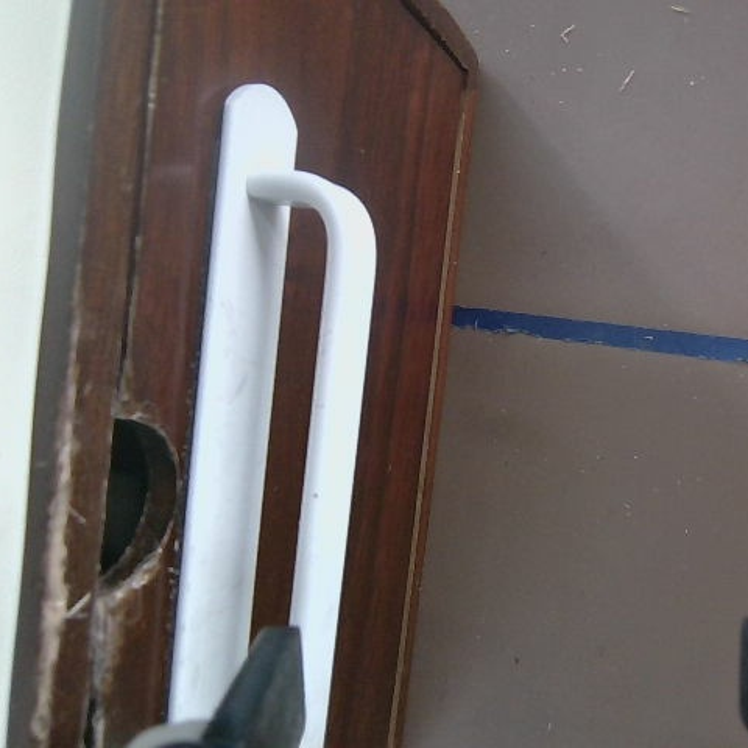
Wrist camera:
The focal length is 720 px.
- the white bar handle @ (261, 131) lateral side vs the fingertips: left
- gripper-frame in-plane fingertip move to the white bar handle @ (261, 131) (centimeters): 6.2 left, 11.6 up
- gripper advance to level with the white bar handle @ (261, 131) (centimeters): 3.0
